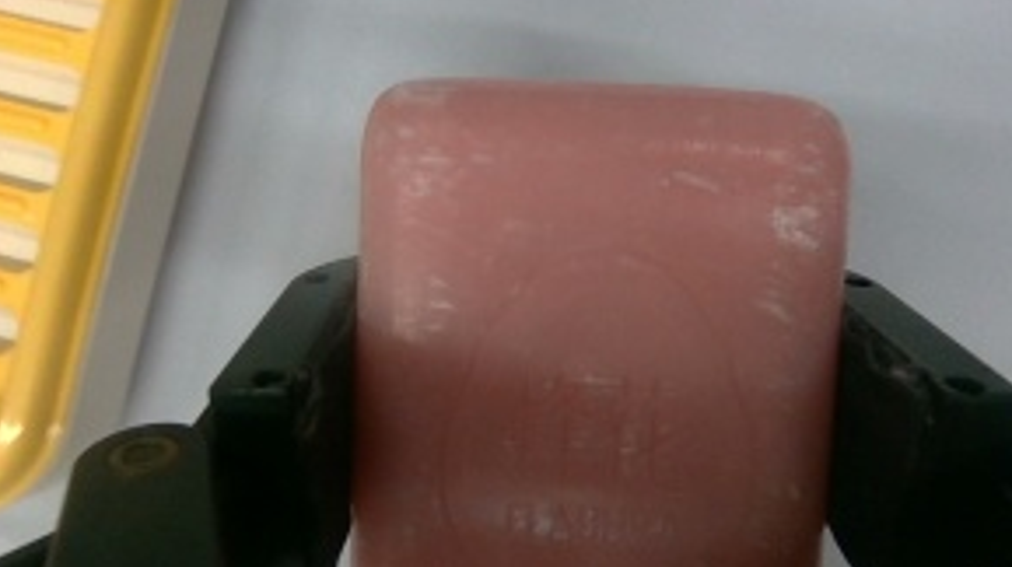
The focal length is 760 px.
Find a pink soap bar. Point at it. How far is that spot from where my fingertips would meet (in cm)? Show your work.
Where the fingertips would meet: pixel (559, 323), depth ~ 11.2 cm
Pink soap bar: pixel (607, 218), depth ~ 6.9 cm
Ahead = object depth - fingertip depth = 6.9 - 11.2 = -4.3 cm
Right of the fingertips ~ 0.1 cm
Down from the fingertips ~ -1.2 cm
Distance = sqrt(ahead**2 + right**2 + down**2) = sqrt((-4.3)**2 + 0.1**2 + (-1.2)**2) = 4.5 cm
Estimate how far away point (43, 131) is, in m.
0.158
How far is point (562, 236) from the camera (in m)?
0.069
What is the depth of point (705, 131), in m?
0.070
